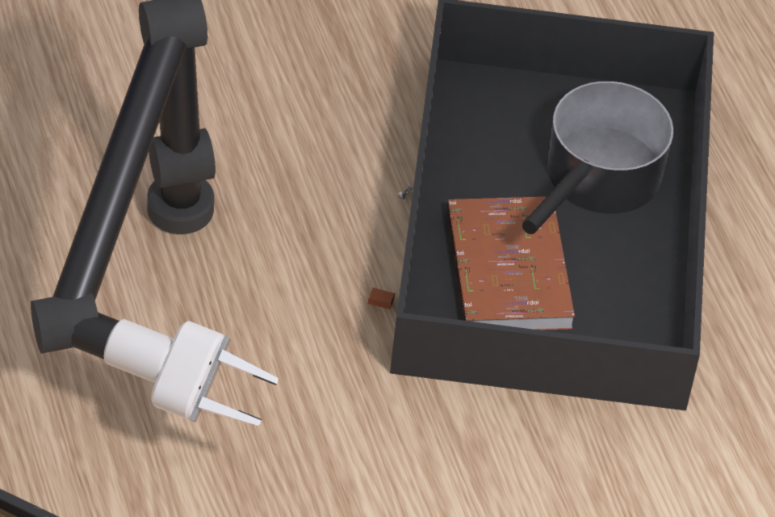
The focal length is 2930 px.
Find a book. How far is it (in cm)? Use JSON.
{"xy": [508, 264], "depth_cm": 402.3}
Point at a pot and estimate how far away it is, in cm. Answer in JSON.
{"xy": [605, 150], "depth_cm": 420.5}
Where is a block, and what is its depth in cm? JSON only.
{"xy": [381, 298], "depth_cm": 399.0}
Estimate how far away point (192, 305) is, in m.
3.975
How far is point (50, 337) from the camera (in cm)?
374.7
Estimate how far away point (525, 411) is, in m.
3.899
